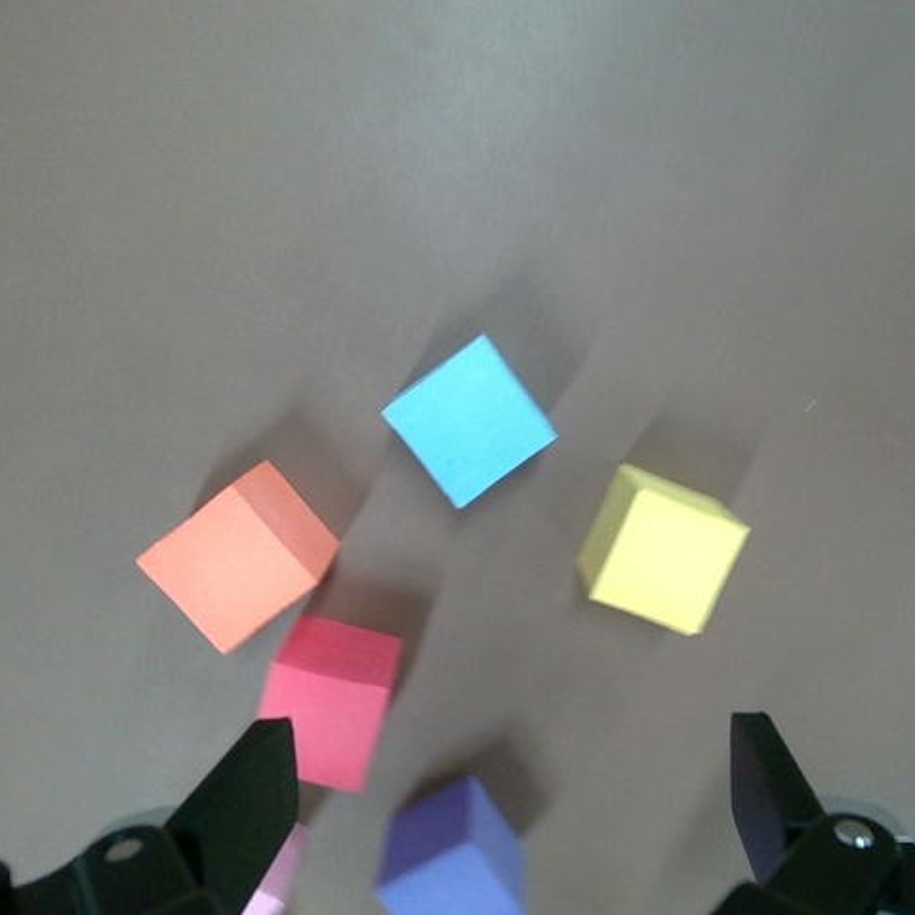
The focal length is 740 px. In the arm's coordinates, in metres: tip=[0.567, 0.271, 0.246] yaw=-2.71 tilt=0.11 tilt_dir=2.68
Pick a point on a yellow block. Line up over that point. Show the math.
Yellow block: pixel (662, 548)
Spot straight below the gripper: (506, 475)
Offset right in the image ≈ 0.076 m
Offset up in the image ≈ -0.026 m
Image right, in the arm's axes = (cos(yaw), sin(yaw)) = (cos(-2.71), sin(-2.71)) = (-0.908, -0.418)
Image up, in the arm's axes = (-sin(yaw), cos(yaw)) = (0.418, -0.908)
Move = offset right × image right + offset up × image up = 0.076 × (-0.908, -0.418) + (-0.026) × (0.418, -0.908) = (-0.080, -0.008) m
New position = tip + move = (0.567, 0.271) + (-0.080, -0.008) = (0.487, 0.263) m
Length of the move = √((-0.080)² + (-0.008)²) = 0.080 m
Lined up before moving (within 0.02 m)? 0.080 ≥ 0.02, so no
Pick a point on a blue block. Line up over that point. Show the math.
Blue block: pixel (471, 424)
Spot straight below the gripper: (506, 475)
Offset right in the image ≈ -0.016 m
Offset up in the image ≈ 0.039 m
Image right, in the arm's axes = (cos(yaw), sin(yaw)) = (cos(-2.71), sin(-2.71)) = (-0.908, -0.418)
Image up, in the arm's axes = (-sin(yaw), cos(yaw)) = (0.418, -0.908)
Move = offset right × image right + offset up × image up = -0.016 × (-0.908, -0.418) + 0.039 × (0.418, -0.908) = (0.031, -0.029) m
New position = tip + move = (0.567, 0.271) + (0.031, -0.029) = (0.598, 0.242) m
Length of the move = √(0.031² + (-0.029)²) = 0.042 m
Lined up before moving (within 0.02 m)? 0.042 ≥ 0.02, so no
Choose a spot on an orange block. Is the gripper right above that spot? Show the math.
Orange block: pixel (256, 548)
Spot straight below the gripper: (506, 475)
Offset right in the image ≈ -0.119 m
Offset up in the image ≈ -0.018 m
Image right, in the arm's axes = (cos(yaw), sin(yaw)) = (cos(-2.71), sin(-2.71)) = (-0.908, -0.418)
Image up, in the arm's axes = (-sin(yaw), cos(yaw)) = (0.418, -0.908)
Move = offset right × image right + offset up × image up = -0.119 × (-0.908, -0.418) + (-0.018) × (0.418, -0.908) = (0.101, 0.066) m
New position = tip + move = (0.567, 0.271) + (0.101, 0.066) = (0.668, 0.337) m
Length of the move = √(0.101² + 0.066²) = 0.121 m
Lined up (within 0.02 m)? 0.121 ≥ 0.02, so no
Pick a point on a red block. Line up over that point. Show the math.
Red block: pixel (332, 675)
Spot straight below the gripper: (506, 475)
Offset right in the image ≈ -0.089 m
Offset up in the image ≈ -0.086 m
Image right, in the arm's axes = (cos(yaw), sin(yaw)) = (cos(-2.71), sin(-2.71)) = (-0.908, -0.418)
Image up, in the arm's axes = (-sin(yaw), cos(yaw)) = (0.418, -0.908)
Move = offset right × image right + offset up × image up = -0.089 × (-0.908, -0.418) + (-0.086) × (0.418, -0.908) = (0.045, 0.115) m
New position = tip + move = (0.567, 0.271) + (0.045, 0.115) = (0.612, 0.386) m
Length of the move = √(0.045² + 0.115²) = 0.123 m
Lined up before moving (within 0.02 m)? 0.123 ≥ 0.02, so no
